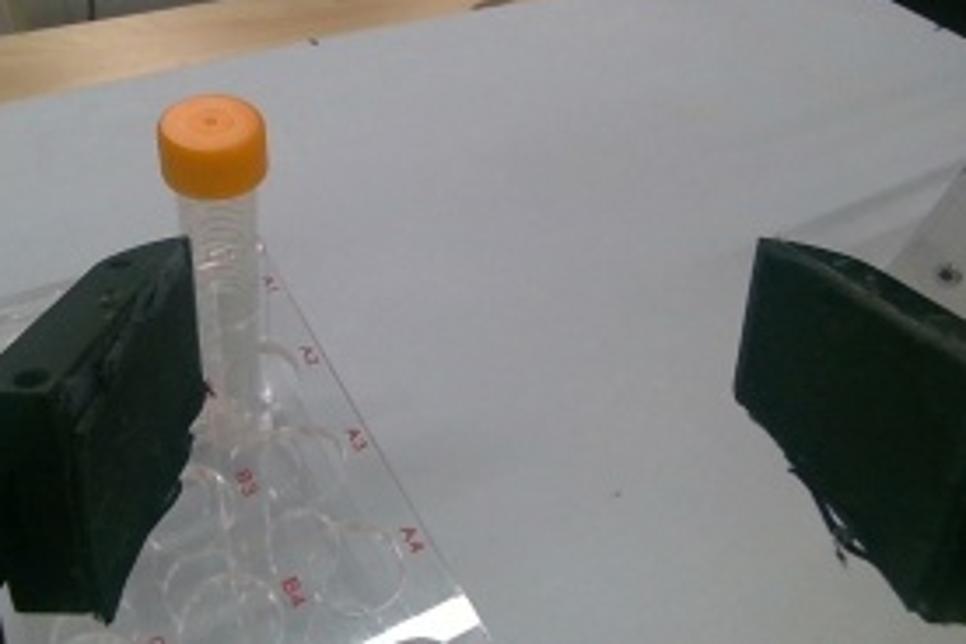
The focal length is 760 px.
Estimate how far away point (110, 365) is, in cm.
7.2
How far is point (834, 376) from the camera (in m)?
0.08
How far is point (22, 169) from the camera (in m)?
0.32
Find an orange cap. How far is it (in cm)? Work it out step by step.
Location: (215, 131)
Opposite edges: (159, 147), (264, 147)
Span in the image = 264 - 159 = 105 px
Actual span: about 2.0 cm
Depth = focal length * actual span / span in the image = 760 * 2.0 / 105 = 14.5 cm
